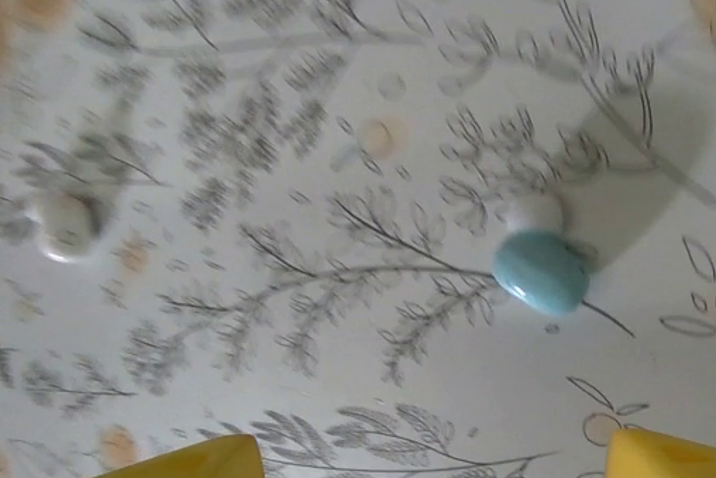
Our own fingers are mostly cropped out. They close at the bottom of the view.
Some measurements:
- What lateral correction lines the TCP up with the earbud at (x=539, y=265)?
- It comes to 2.3 centimetres right.
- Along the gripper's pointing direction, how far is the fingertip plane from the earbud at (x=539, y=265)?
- 3.6 centimetres more.
